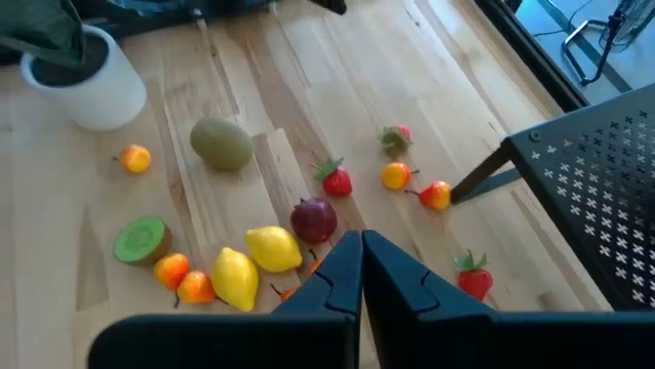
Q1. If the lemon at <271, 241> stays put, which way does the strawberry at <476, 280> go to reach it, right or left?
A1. left

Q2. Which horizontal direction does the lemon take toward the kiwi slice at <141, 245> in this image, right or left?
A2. left

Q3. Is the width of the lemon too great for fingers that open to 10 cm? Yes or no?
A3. no

